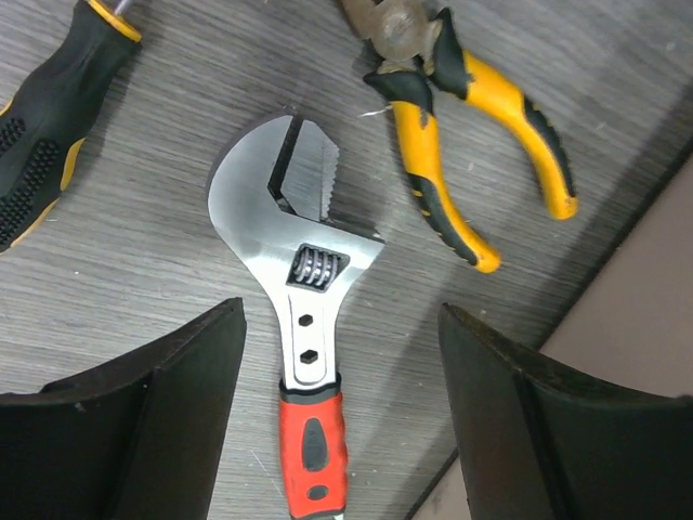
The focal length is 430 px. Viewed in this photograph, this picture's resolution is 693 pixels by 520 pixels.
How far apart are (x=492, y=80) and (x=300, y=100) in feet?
0.21

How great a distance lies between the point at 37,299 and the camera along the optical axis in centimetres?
16.1

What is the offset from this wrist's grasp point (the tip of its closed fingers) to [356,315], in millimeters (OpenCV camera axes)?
(7, 8, 48)

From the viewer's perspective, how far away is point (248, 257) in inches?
6.17

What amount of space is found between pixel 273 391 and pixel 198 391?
11.1cm

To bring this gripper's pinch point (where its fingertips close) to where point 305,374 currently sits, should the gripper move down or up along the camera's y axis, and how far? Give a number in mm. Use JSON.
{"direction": "down", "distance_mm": 35}

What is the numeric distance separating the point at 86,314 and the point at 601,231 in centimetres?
23.2

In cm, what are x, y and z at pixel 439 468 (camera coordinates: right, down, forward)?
(6.0, 13.4, 27.5)

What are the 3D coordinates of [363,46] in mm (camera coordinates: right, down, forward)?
(5, -72, 140)

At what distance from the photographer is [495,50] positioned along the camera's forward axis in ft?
0.49

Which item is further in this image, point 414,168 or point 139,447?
point 414,168

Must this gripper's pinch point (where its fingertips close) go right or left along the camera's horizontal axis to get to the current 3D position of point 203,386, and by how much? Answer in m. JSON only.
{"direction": "left", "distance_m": 0.034}

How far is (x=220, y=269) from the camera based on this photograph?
0.17 meters

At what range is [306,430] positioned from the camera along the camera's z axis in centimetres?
20.7

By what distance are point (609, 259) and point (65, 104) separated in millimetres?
236

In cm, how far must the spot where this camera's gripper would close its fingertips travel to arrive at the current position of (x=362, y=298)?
4.4

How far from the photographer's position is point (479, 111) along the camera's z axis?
16.0 cm

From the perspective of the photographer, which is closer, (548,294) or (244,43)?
(244,43)

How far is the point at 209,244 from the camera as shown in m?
0.17

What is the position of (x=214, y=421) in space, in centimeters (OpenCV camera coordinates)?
(-3.7, 4.5, 11.8)

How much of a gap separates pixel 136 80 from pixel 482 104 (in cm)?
11.4

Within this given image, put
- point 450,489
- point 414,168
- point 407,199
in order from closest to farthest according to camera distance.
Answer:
point 414,168 < point 407,199 < point 450,489

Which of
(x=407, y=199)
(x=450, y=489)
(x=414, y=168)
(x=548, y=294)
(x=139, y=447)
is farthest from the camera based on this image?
(x=450, y=489)

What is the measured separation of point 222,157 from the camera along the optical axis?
0.454ft

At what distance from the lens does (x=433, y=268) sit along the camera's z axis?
19.3cm

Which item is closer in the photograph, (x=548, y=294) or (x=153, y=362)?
(x=153, y=362)

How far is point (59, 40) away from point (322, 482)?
22.5cm
